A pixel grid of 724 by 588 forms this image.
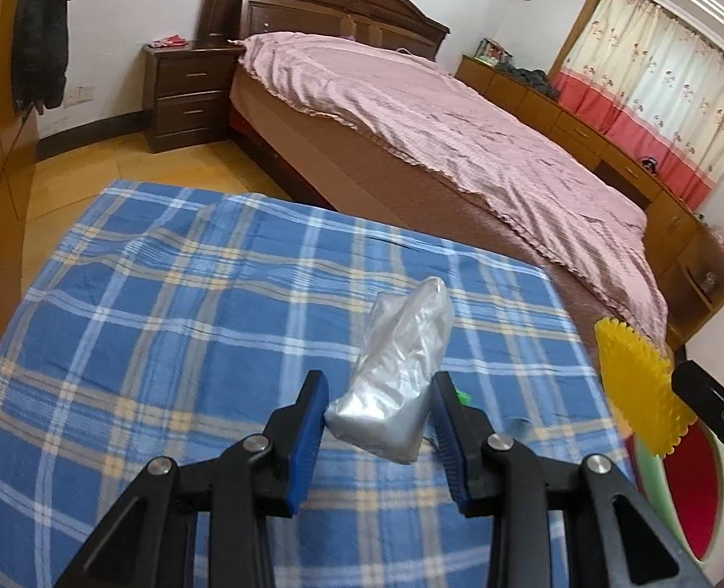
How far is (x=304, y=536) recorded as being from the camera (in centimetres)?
14.5

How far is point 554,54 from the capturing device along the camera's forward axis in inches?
90.55

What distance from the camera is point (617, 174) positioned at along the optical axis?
211.9 cm

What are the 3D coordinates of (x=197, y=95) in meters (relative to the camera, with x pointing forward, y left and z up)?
(1.225, 0.789, 0.921)

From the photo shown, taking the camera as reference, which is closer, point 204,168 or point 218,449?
point 218,449

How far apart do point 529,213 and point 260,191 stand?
1.026 metres

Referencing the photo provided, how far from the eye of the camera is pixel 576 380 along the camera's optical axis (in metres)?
0.286

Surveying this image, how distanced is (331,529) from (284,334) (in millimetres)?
135

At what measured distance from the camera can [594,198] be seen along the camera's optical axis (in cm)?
111.2

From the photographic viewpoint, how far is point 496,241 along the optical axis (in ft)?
2.474

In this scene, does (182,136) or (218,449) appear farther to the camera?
(182,136)

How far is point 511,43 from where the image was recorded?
2.561m

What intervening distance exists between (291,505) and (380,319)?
8.0 centimetres

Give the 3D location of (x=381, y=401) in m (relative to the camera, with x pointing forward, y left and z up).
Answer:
(0.106, -0.006, -0.035)

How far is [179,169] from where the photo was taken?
1.248m

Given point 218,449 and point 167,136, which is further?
point 167,136

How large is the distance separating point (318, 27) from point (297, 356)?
2.119 meters

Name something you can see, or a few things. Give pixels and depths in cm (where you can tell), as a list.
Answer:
- crumpled silvery plastic wrapper [395, 370]: 11.3 cm
- blue plaid cloth [169, 316]: 21.1 cm
- small green scrap [463, 396]
